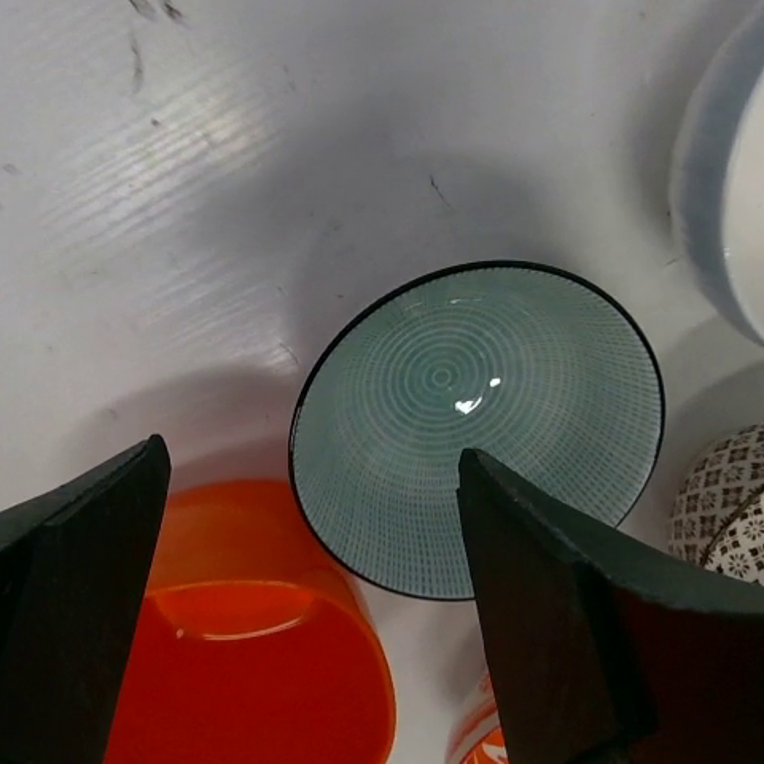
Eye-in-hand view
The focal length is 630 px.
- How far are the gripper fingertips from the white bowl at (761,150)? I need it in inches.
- 6.9 inches
